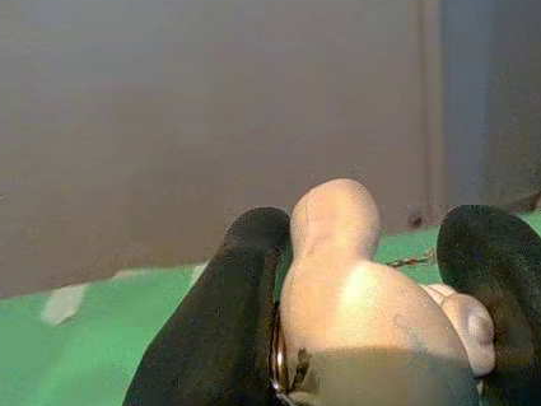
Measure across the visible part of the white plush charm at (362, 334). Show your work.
True size ≈ 3.0 cm
Opposite edges: (283, 334), (493, 334)
Apparent size = 493 - 283 = 210 px
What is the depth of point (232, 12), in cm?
82.1
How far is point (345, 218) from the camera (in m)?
0.084
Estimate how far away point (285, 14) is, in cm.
84.7
